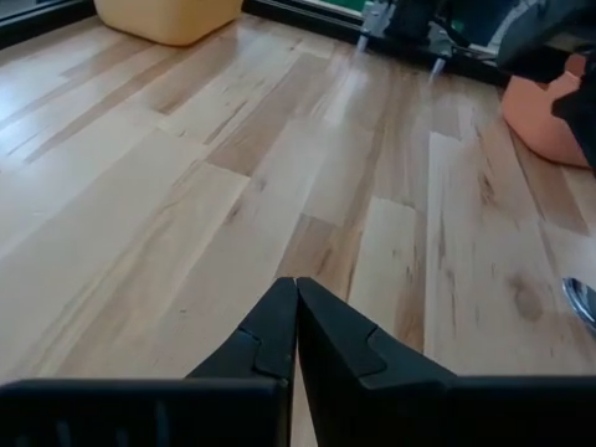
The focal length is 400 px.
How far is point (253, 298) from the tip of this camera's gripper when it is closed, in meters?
0.111

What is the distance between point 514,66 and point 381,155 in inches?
7.31

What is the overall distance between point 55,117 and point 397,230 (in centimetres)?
27.2

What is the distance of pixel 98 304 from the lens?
0.190 meters

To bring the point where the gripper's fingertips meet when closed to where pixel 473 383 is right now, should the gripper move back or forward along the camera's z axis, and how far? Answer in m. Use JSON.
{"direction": "back", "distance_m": 0.073}

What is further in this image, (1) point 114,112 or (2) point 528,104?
(2) point 528,104

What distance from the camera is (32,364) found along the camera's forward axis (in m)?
0.161

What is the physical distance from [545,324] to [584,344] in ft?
0.072

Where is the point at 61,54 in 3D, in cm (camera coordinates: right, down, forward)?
(-23.1, -16.6, 37.1)

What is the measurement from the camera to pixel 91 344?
17.4cm

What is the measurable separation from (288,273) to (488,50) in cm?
53.5

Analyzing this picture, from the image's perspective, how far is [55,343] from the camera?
0.170 metres

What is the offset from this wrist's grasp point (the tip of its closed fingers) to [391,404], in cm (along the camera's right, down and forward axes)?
(1.1, 0.2, -6.1)

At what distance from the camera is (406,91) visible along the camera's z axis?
19.20 inches

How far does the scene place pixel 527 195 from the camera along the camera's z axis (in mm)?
365

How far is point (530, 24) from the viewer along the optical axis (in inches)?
6.41

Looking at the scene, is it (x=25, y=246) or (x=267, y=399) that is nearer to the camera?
(x=267, y=399)

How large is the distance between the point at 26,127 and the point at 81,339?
0.190 meters

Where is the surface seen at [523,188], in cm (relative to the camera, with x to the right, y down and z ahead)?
(19.9, -3.1, 37.6)

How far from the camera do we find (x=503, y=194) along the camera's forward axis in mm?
359

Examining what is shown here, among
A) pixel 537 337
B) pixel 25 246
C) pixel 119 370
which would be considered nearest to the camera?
pixel 119 370

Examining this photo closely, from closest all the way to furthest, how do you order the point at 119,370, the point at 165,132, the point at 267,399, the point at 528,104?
1. the point at 267,399
2. the point at 119,370
3. the point at 165,132
4. the point at 528,104

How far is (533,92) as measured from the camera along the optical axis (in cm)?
42.5

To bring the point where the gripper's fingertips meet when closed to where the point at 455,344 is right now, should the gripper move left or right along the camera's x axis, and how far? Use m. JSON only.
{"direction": "right", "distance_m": 0.085}

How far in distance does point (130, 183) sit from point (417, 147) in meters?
0.261

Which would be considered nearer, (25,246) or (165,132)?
(25,246)

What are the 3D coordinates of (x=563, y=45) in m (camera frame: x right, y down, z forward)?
(0.100, -0.068, 0.162)
